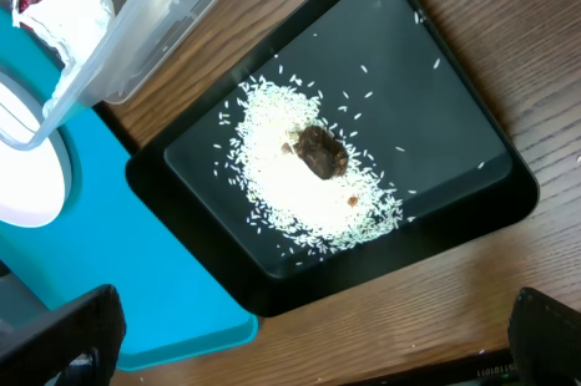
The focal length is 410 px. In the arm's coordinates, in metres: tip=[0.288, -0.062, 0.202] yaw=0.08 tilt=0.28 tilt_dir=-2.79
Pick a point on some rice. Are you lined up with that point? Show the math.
Rice: at (292, 198)
Going straight down, the gripper lands at: (399, 70)
Offset right in the picture ≈ -0.078 m
Offset up in the picture ≈ -0.117 m
Picture right, in the arm's axes = (cos(yaw), sin(yaw)) = (cos(0.08), sin(0.08)) = (0.997, 0.080)
Picture up, in the arm's axes = (-sin(yaw), cos(yaw)) = (-0.080, 0.997)
Move = offset right · picture right + offset up · picture up = -0.078 · (0.997, 0.080) + (-0.117) · (-0.080, 0.997) = (-0.068, -0.123) m
Goal = tip + move = (0.288, -0.062) + (-0.068, -0.123) = (0.220, -0.185) m
Distance to move = √((-0.068)² + (-0.123)²) = 0.141 m
Lined up (within 0.02 m)? 0.141 ≥ 0.02, so no
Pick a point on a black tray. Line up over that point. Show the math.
Black tray: at (516, 192)
Going straight down, the gripper lands at: (399, 70)
Offset right in the picture ≈ 0.087 m
Offset up in the picture ≈ -0.071 m
Picture right, in the arm's axes = (cos(yaw), sin(yaw)) = (cos(0.08), sin(0.08)) = (0.997, 0.080)
Picture up, in the arm's axes = (-sin(yaw), cos(yaw)) = (-0.080, 0.997)
Move = offset right · picture right + offset up · picture up = 0.087 · (0.997, 0.080) + (-0.071) · (-0.080, 0.997) = (0.092, -0.064) m
Goal = tip + move = (0.288, -0.062) + (0.092, -0.064) = (0.380, -0.126) m
Distance to move = √(0.092² + (-0.064)²) = 0.112 m
Already lined up (within 0.02 m)? 0.112 ≥ 0.02, so no
